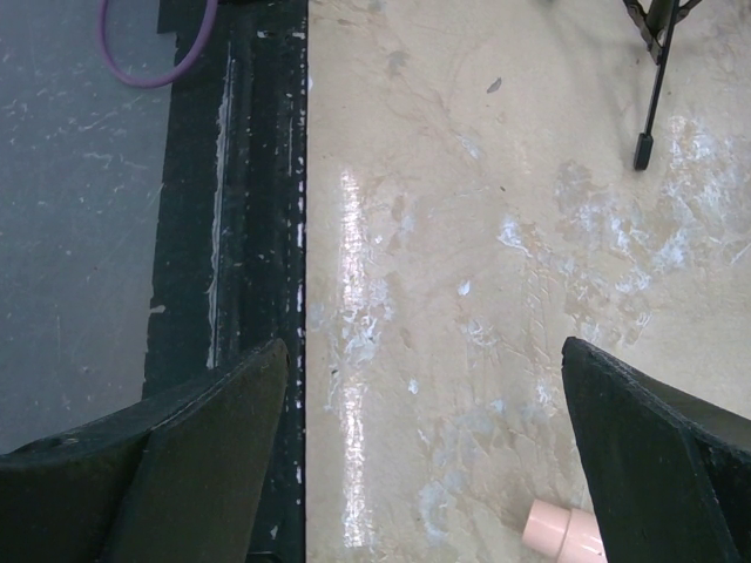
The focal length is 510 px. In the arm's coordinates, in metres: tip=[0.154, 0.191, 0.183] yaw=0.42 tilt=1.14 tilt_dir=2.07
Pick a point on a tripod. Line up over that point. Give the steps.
Tripod: pixel (645, 22)
Spot straight below the gripper: (466, 419)
Error right in the image ~ 0.127 m
Error up in the image ~ 0.249 m
Image right, in the arm's axes = (cos(yaw), sin(yaw)) = (cos(0.42), sin(0.42)) = (0.913, 0.408)
Image up, in the arm's axes = (-sin(yaw), cos(yaw)) = (-0.408, 0.913)
Move = error right * image right + error up * image up = 0.127 * (0.913, 0.408) + 0.249 * (-0.408, 0.913) = (0.014, 0.279) m
New position = tip + move = (0.154, 0.191) + (0.014, 0.279) = (0.168, 0.470) m
Length of the move = sqrt(0.014**2 + 0.279**2) = 0.279 m
Lined up before the move (within 0.02 m)? 0.279 >= 0.02, so no
